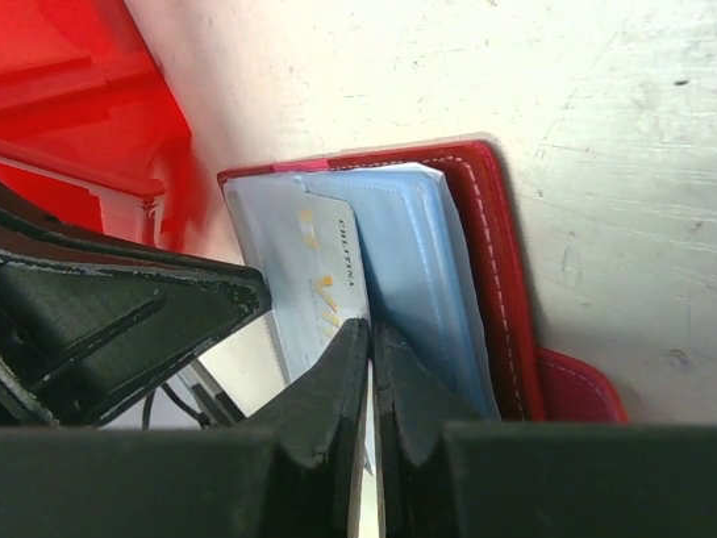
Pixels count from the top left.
Along the viewing direction, how far away is the spot at [44, 166]? 21.8 centimetres
Along the viewing direction, how far away is the spot at [26, 229]? 19.4 centimetres
Along the viewing direction, how far away is the spot at [283, 272]? 19.7 centimetres
Along the viewing direction, how far away is the spot at [404, 59]? 10.9 centimetres
Along the viewing direction, how far away is the spot at [463, 404]? 9.0 centimetres
Along the viewing direction, how far away is the spot at [672, 191]? 7.3 centimetres
10 centimetres — is the spot at [50, 103] closer than that to the camera? no
